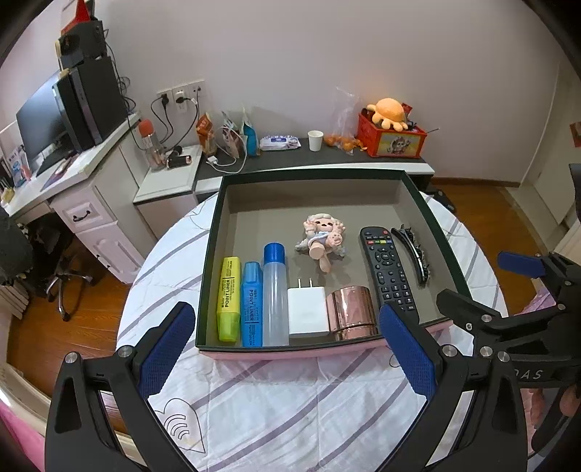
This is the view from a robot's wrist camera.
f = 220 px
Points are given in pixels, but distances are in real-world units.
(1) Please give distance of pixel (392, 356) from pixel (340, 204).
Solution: about 9.0 in
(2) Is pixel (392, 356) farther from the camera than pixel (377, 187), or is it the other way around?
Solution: pixel (377, 187)
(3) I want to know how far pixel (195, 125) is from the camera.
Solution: about 37.6 in
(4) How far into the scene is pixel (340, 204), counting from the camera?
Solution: about 13.3 in
